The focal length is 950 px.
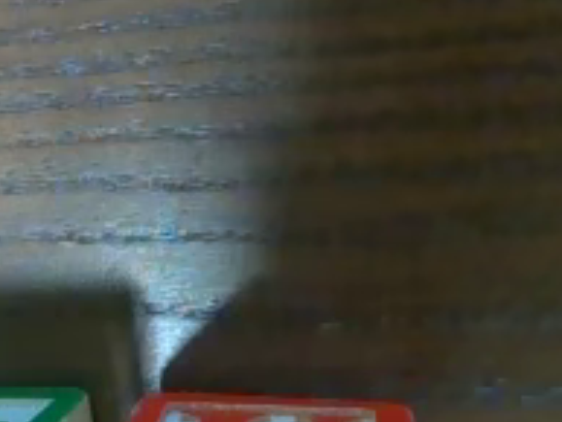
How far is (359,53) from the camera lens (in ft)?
0.32

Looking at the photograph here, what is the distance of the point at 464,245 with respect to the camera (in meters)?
0.10

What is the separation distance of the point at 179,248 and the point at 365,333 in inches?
0.88

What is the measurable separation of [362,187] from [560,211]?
20 mm

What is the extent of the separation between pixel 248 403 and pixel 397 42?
4.0 cm

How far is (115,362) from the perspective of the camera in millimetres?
108

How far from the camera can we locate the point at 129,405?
0.357ft

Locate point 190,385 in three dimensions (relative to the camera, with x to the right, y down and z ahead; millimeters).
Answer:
(-10, 20, 107)

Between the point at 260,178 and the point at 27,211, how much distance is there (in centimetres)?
2.7

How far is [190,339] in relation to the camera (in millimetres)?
106

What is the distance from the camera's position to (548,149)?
0.10 metres

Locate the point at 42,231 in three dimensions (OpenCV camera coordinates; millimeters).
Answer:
(-27, 2, 108)

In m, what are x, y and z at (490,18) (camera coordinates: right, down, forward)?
(0.020, -0.018, 0.095)

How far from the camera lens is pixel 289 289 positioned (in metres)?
0.10

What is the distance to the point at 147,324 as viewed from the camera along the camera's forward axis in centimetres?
10.7

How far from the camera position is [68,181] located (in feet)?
0.35
